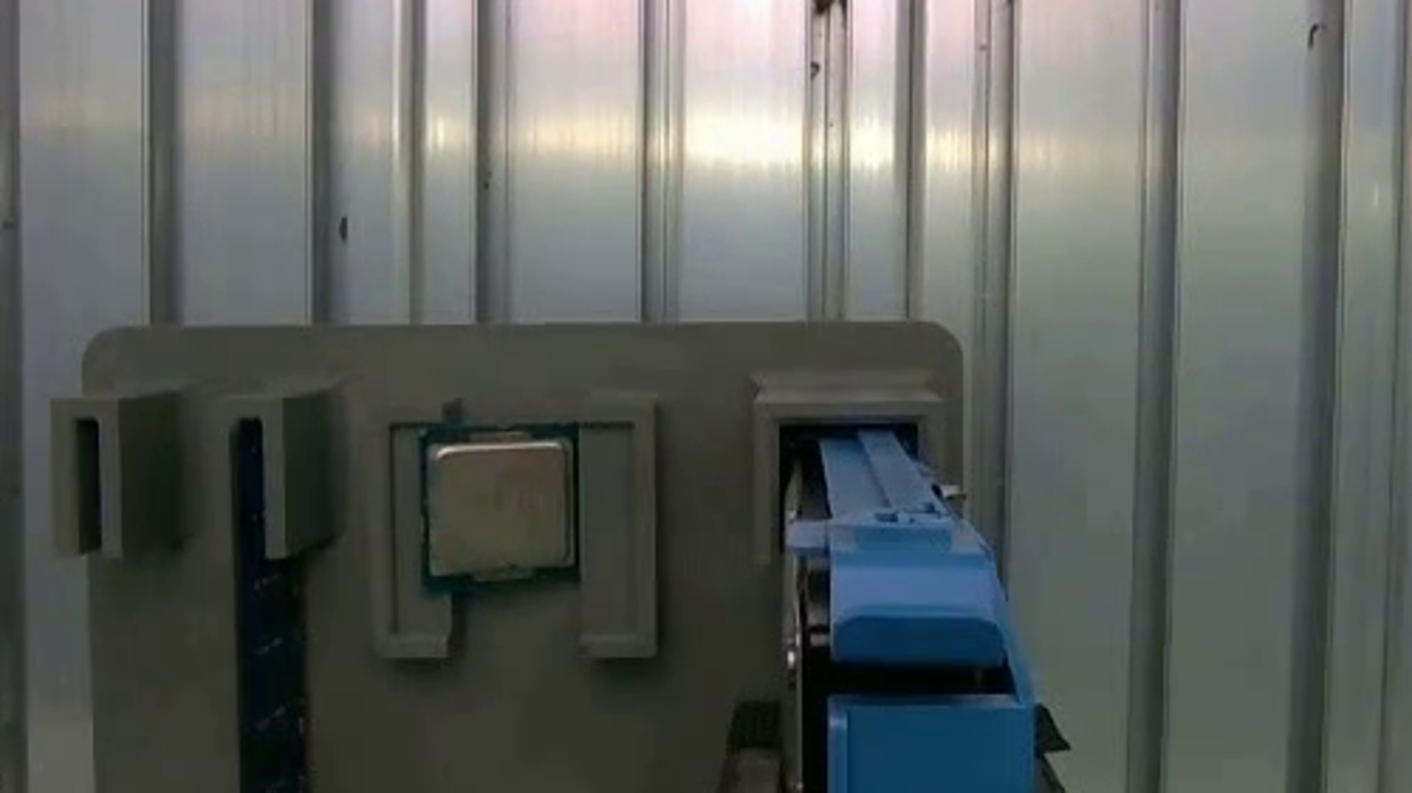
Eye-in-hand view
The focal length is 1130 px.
Q: If I poke the right side of the blue bracket, as seen in the image, does it move closer to the square silver chip at column 498, row 489?
A: Yes.
Q: If the square silver chip at column 498, row 489 and the blue bracket swapped places, would the square silver chip at column 498, row 489 look bigger to the camera afterward?
A: Yes.
Q: After a left-right mirror of this image, would the blue bracket sit in the left or right half?
A: Left.
Q: If the square silver chip at column 498, row 489 and the blue bracket swapped places, would the square silver chip at column 498, row 489 end up farther from the camera than it is now?
A: No.
